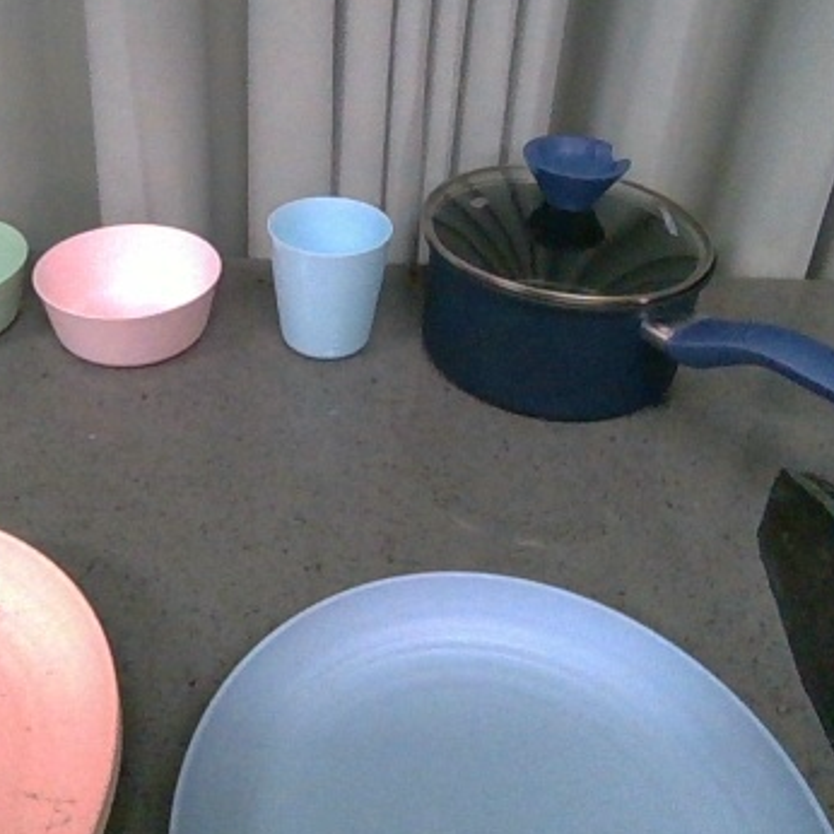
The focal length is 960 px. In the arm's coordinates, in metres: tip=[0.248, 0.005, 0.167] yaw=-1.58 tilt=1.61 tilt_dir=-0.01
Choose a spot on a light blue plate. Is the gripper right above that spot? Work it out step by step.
Light blue plate: at (461, 709)
Where the gripper would land: below the picture
Offset right in the picture: about 0.056 m
Offset up in the picture: about 0.181 m
Picture right, in the arm's axes = (cos(yaw), sin(yaw)) = (cos(-1.58), sin(-1.58)) = (-0.009, -1.000)
Picture up, in the arm's axes = (-sin(yaw), cos(yaw)) = (1.000, -0.009)
Move = offset right * picture right + offset up * picture up = 0.056 * (-0.009, -1.000) + 0.181 * (1.000, -0.009) = (0.180, -0.058) m
Target = tip + move = (0.248, 0.005) + (0.180, -0.058) = (0.428, -0.053) m
Distance to move = sqrt(0.180^2 + (-0.058)^2) = 0.189 m
Lined up (within 0.02 m)? 0.189 >= 0.02, so no
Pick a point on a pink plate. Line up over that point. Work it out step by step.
Pink plate: at (27, 721)
Where the gripper would land: below the picture
Offset right in the picture: about -0.113 m
Offset up in the picture: about 0.166 m
Picture right, in the arm's axes = (cos(yaw), sin(yaw)) = (cos(-1.58), sin(-1.58)) = (-0.009, -1.000)
Picture up, in the arm's axes = (-sin(yaw), cos(yaw)) = (1.000, -0.009)
Move = offset right * picture right + offset up * picture up = -0.113 * (-0.009, -1.000) + 0.166 * (1.000, -0.009) = (0.167, 0.112) m
Target = tip + move = (0.248, 0.005) + (0.167, 0.112) = (0.415, 0.117) m
Distance to move = sqrt(0.167^2 + 0.112^2) = 0.201 m
Already lined up (within 0.02 m)? 0.201 >= 0.02, so no
